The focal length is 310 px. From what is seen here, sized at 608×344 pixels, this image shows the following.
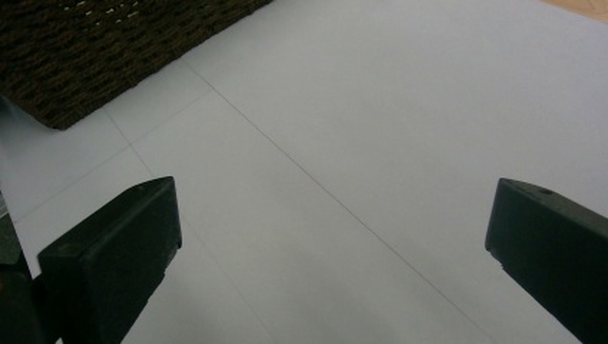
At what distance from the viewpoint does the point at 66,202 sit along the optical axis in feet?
0.831

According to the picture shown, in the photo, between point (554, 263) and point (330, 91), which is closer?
point (554, 263)

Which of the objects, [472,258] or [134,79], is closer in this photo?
[472,258]

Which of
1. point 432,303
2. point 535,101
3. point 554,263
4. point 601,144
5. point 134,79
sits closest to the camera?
point 554,263

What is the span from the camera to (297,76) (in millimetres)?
297

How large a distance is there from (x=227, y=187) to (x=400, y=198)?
0.430ft

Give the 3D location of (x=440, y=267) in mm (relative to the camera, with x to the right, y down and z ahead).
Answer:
(87, 61, 196)

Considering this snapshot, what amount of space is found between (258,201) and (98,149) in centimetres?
16.2

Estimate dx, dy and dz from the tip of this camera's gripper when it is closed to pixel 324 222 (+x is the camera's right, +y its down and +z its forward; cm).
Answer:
(0.6, 3.0, 10.8)

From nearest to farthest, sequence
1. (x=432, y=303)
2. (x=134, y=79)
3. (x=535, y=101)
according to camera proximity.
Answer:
(x=432, y=303)
(x=535, y=101)
(x=134, y=79)

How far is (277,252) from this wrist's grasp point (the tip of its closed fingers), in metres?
0.115

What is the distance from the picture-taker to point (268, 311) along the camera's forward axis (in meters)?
0.195

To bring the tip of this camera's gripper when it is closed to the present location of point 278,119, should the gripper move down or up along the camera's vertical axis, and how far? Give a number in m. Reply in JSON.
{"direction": "up", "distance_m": 0.052}

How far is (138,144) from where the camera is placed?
0.277 metres

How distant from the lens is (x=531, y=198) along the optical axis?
0.075m

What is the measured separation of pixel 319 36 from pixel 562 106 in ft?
0.734

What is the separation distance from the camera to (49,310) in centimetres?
5.5

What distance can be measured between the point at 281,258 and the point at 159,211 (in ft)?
0.467

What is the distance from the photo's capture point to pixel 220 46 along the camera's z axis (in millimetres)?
332

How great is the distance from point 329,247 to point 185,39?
259mm

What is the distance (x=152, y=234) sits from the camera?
0.247ft

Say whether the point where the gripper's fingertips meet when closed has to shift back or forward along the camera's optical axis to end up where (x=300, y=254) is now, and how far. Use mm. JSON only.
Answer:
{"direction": "forward", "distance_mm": 98}

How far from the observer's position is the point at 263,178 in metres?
0.244

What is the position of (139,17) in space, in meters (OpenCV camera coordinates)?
(-0.149, -0.140, 0.281)

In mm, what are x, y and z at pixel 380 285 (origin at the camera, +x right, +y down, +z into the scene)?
(48, 72, 195)

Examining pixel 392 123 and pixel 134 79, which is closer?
pixel 392 123

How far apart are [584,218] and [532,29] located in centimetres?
31.3
